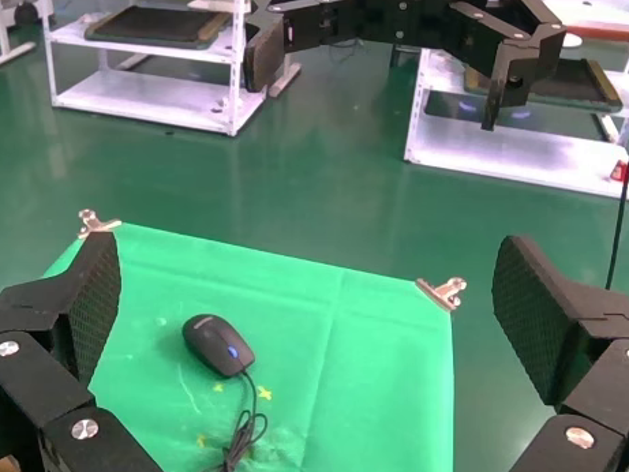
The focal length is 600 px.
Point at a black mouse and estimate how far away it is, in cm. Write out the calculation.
Pixel: (214, 341)
Edges: (201, 360), (233, 328)
Size in the image = sqrt((233 - 201)^2 + (360 - 328)^2) = 45 px
Physical size ≈ 5.6 cm
Depth = focal length * physical size / size in the image = 600 * 5.6 / 45 = 74.7 cm
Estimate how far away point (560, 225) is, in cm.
244.5
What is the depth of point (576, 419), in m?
0.088
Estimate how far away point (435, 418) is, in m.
0.698
